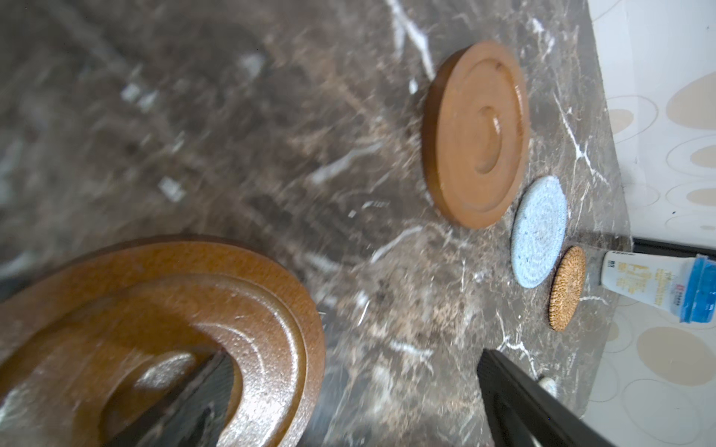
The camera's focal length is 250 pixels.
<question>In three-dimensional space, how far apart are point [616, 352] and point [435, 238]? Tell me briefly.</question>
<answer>The estimated distance from point [435, 238] to point [616, 352] is 76.1 centimetres.</answer>
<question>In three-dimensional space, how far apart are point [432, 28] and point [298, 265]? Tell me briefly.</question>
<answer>The estimated distance from point [298, 265] to point [432, 28] is 13.8 centimetres.</answer>
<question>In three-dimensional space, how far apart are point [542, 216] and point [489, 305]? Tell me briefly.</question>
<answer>The estimated distance from point [489, 305] to point [542, 216] is 9.8 centimetres.</answer>
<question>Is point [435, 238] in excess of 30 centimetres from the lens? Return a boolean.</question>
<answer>False</answer>
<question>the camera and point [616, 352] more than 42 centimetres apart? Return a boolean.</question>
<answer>True</answer>
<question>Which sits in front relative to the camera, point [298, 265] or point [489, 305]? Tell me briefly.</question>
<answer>Point [298, 265] and point [489, 305] differ in depth, and the closer of them is point [298, 265].</answer>
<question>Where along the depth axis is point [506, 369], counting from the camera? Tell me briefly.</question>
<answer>Point [506, 369] appears at a camera distance of 8.2 centimetres.</answer>
